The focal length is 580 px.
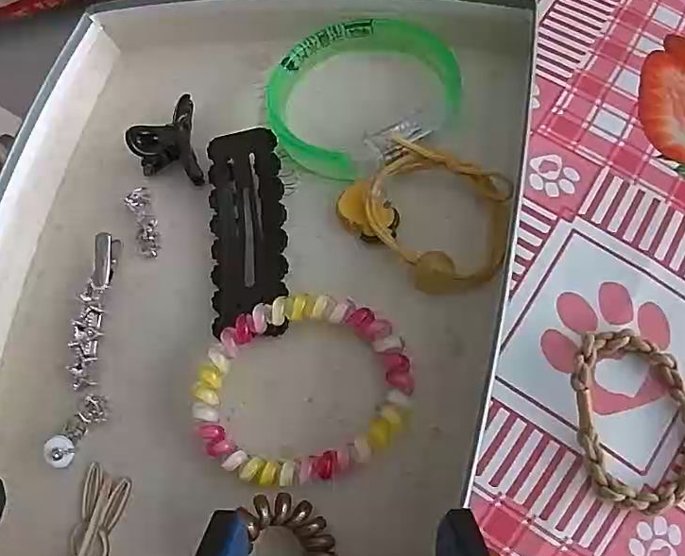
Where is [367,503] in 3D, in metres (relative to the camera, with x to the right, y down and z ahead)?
(0.008, 0.071, 0.174)

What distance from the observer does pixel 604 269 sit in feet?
0.623

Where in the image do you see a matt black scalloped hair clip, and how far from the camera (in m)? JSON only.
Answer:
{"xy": [248, 229], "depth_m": 0.210}

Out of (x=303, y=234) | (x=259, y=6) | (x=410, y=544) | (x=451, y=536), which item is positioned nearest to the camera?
(x=451, y=536)

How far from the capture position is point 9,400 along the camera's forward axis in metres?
0.220

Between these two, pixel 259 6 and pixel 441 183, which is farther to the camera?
pixel 259 6

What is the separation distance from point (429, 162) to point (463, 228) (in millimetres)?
27

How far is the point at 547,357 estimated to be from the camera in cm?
18.4

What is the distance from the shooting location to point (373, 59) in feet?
0.770

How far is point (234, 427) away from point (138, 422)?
40 millimetres

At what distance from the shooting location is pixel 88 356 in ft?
0.691

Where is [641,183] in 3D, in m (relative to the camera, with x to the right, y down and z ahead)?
(0.112, -0.040, 0.198)

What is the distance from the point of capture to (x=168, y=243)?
0.734ft

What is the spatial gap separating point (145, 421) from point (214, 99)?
0.460ft

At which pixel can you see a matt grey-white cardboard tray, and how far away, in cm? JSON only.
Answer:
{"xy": [15, 267], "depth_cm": 23.4}

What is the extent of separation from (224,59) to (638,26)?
7.43 inches

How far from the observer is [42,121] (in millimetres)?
238

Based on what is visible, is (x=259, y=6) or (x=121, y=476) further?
(x=259, y=6)

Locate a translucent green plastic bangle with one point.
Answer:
(431, 64)

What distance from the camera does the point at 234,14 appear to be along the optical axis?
242 mm
